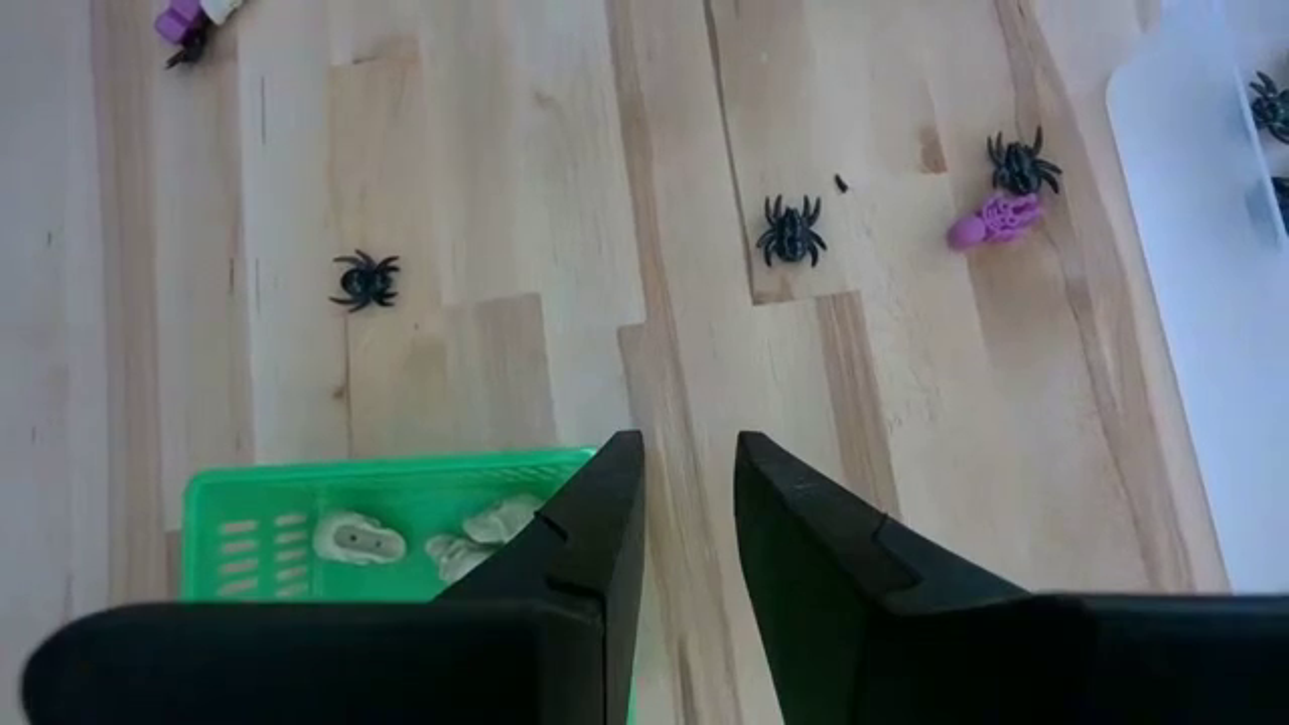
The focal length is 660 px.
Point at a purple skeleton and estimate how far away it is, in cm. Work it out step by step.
Location: (1010, 212)
Edge pixels: (954, 226), (1041, 210)
Size in pixels = sqrt((1041 - 954)**2 + (226 - 210)**2) = 88 px
Actual size ~ 3.4 cm
Depth = focal length * actual size / size in pixels = 660 * 3.4 / 88 = 25.5 cm
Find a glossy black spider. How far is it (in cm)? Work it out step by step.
Location: (369, 278)
Edge pixels: (362, 308), (367, 254)
Size in pixels = sqrt((367 - 362)**2 + (308 - 254)**2) = 54 px
Actual size ~ 2.4 cm
Depth = focal length * actual size / size in pixels = 660 * 2.4 / 54 = 29.3 cm
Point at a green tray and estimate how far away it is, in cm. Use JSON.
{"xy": [252, 506], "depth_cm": 24.0}
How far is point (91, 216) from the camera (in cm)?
30.4
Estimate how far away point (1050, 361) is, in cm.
25.2
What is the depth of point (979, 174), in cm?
26.4
